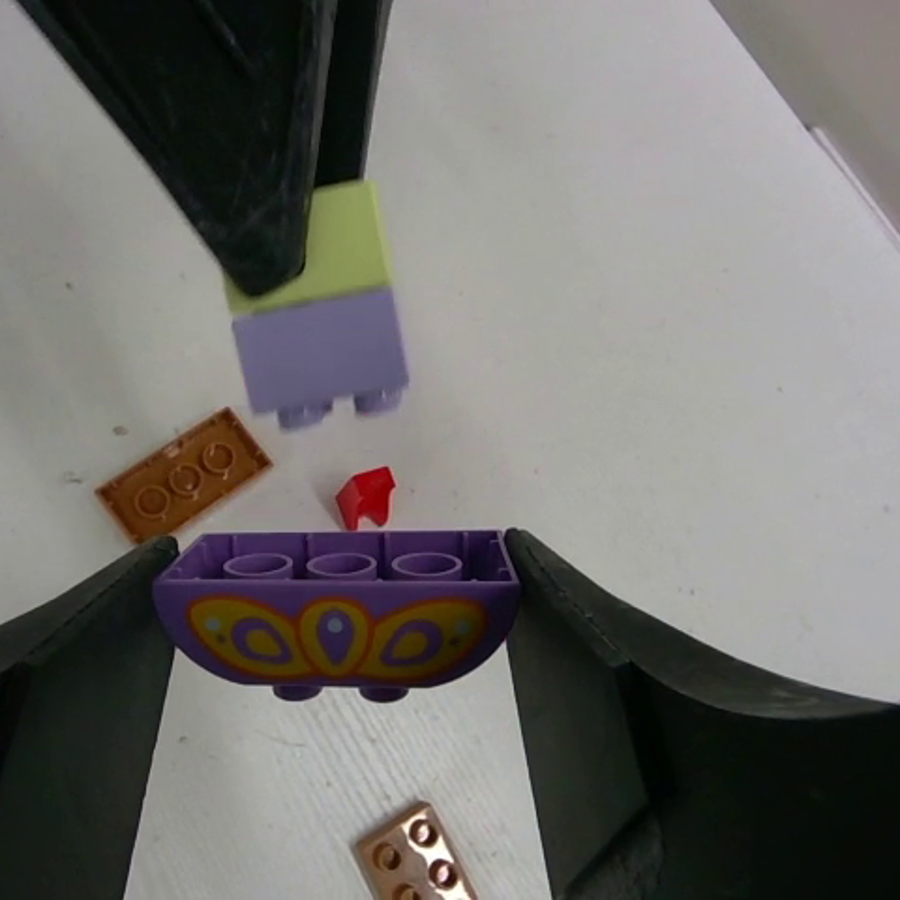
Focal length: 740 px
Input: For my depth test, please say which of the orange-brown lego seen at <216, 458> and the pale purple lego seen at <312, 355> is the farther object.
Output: The orange-brown lego.
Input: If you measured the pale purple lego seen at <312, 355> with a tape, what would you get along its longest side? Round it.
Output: About 3 centimetres.
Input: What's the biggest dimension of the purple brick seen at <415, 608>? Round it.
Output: About 6 centimetres.
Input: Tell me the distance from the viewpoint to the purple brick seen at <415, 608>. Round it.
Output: About 12 centimetres.
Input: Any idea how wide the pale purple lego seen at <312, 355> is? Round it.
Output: About 2 centimetres.
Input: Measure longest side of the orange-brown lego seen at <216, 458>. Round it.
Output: About 6 centimetres.
